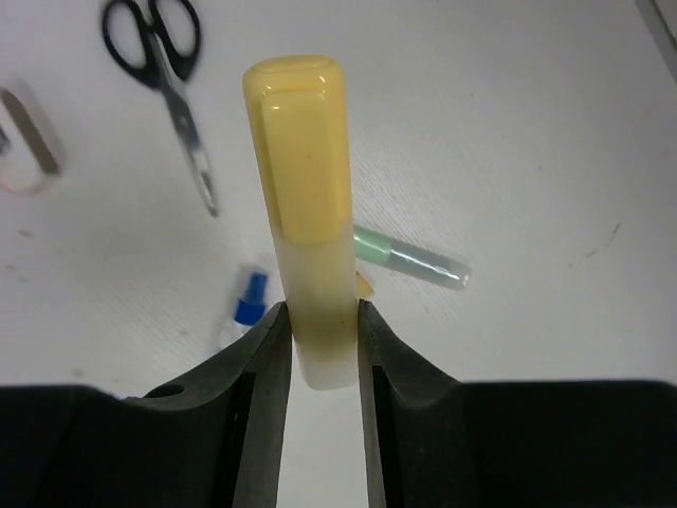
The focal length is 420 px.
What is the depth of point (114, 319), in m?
0.31
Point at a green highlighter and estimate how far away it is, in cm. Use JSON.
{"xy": [374, 248], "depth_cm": 32.2}
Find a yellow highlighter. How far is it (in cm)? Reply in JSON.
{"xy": [294, 94], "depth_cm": 9.4}
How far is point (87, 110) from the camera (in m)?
0.29
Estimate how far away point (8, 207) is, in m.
0.29
